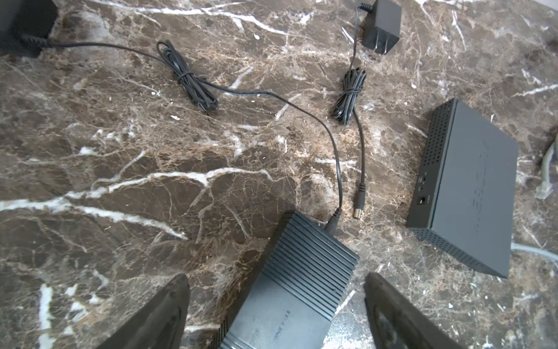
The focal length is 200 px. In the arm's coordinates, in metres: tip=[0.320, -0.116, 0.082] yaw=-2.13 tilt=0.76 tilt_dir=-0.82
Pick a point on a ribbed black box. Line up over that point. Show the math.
Ribbed black box: at (282, 311)
Going straight down, the gripper lands at: (257, 267)
Gap right in the image ≈ 0.017 m
Gap up in the image ≈ -0.027 m
Image right, in the arm's axes = (cos(yaw), sin(yaw)) = (cos(-2.13), sin(-2.13)) = (-0.531, -0.848)
Image up, in the arm's axes = (-sin(yaw), cos(yaw)) = (0.848, -0.531)
Move = gap right × image right + gap up × image up = 0.017 × (-0.531, -0.848) + (-0.027) × (0.848, -0.531) = (-0.032, 0.000) m
New position = tip + move = (0.320, -0.116) + (-0.032, 0.000) = (0.288, -0.116) m
Distance to move = √((-0.032)² + 0.000²) = 0.032 m
Lined up to begin with (within 0.02 m)? 0.032 ≥ 0.02, so no
